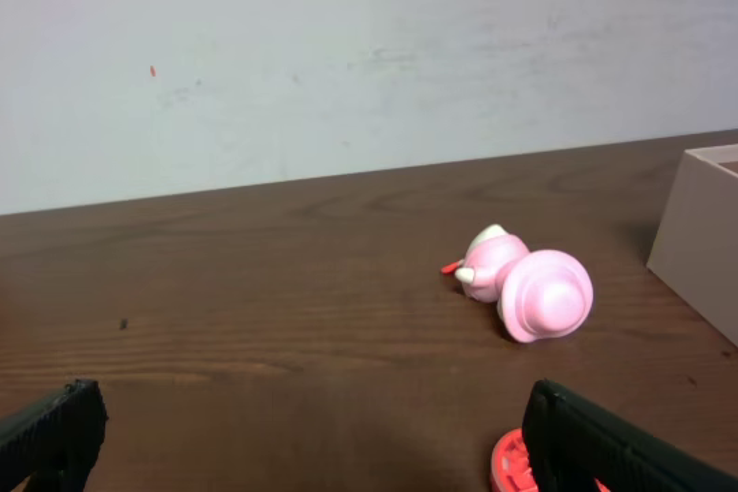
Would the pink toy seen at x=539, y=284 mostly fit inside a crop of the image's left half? no
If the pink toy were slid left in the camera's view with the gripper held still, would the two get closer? yes
